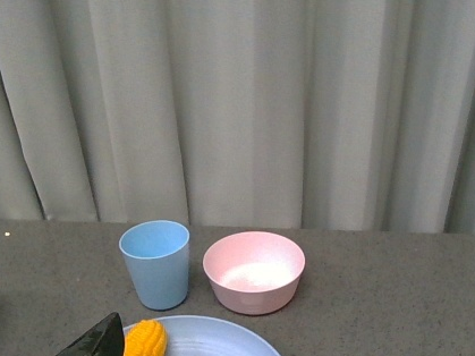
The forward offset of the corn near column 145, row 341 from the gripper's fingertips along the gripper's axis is 23.6 centimeters.
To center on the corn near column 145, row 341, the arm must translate left.
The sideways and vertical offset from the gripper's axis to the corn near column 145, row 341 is 12.0 centimeters left and 24.0 centimeters down.
